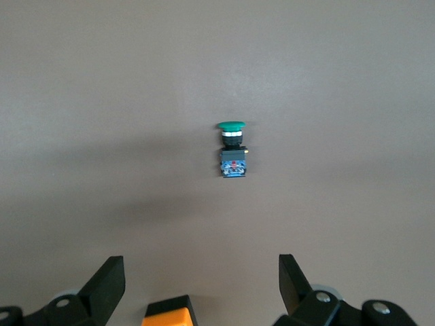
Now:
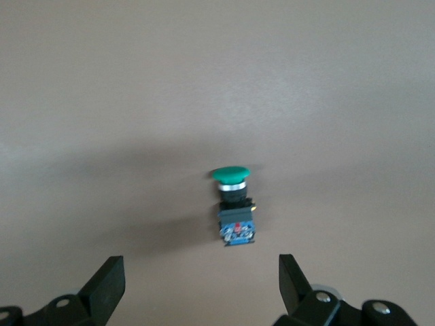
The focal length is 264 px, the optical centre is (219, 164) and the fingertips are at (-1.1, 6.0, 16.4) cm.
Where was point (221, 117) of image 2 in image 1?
[227, 83]
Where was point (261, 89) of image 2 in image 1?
[259, 65]
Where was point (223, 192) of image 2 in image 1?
[225, 137]
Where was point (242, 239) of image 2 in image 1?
[236, 173]
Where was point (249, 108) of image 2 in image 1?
[249, 79]
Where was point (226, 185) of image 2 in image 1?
[227, 132]
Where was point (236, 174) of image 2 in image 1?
[235, 124]
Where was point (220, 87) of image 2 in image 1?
[228, 61]
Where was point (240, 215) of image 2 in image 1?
[236, 155]
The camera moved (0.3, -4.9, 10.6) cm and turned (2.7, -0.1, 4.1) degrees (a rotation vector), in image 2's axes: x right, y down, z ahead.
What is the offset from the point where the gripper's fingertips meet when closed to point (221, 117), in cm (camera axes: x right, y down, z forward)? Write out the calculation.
Match in image 1: (227, 83)
Lens distortion: small
Corrected for the turn = (227, 83) rotated by (-2.7, 0.1, -4.1) degrees = (222, 96)
Parallax in y = 96 − 117 = -21 px
Pixels from centre = 96 − 164 = -68 px
Depth = (focal length × move down − pixels from centre × move ahead) ÷ parallax = (264 × (-4.9) − (-68) × 10.6) ÷ (-21) = (-1293.6 − (-720.8)) ÷ (-21) = -572.8 ÷ (-21) = 27.3 cm
Right of the camera = (x − centre x) × depth ÷ focal length = (221 − 219) × 27.3 ÷ 264 = 0.2 cm
Down from the camera = (y − centre y) × depth ÷ focal length = (117 − 164) × 27.3 ÷ 264 = -4.9 cm
From the fingertips = (right, down, depth) − fingertips = (0.2, -4.9, 27.3) − (-1.1, 6.0, 16.4) = (1.3, -10.9, 10.9) cm
Would closing now pinch that exact spot? no
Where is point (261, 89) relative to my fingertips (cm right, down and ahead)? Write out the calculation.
Match in image 1: (259, 65)
Lens distortion: small
Corrected for the turn = (259, 65) rotated by (-2.7, 0.1, -4.1) degrees = (252, 76)
Parallax in y = 76 − 89 = -13 px
Pixels from centre = 76 − 164 = -88 px
Depth = (focal length × move down − pixels from centre × move ahead) ÷ parallax = (264 × (-4.9) − (-88) × 10.6) ÷ (-13) = (-1293.6 − (-932.8)) ÷ (-13) = -360.8 ÷ (-13) = 27.8 cm
Right of the camera = (x − centre x) × depth ÷ focal length = (261 − 219) × 27.8 ÷ 264 = 4.4 cm
Down from the camera = (y − centre y) × depth ÷ focal length = (89 − 164) × 27.8 ÷ 264 = -7.9 cm
From the fingertips = (right, down, depth) − fingertips = (4.4, -7.9, 27.8) − (-1.1, 6.0, 16.4) = (5.5, -13.9, 11.4) cm
Would closing now pinch that exact spot? no
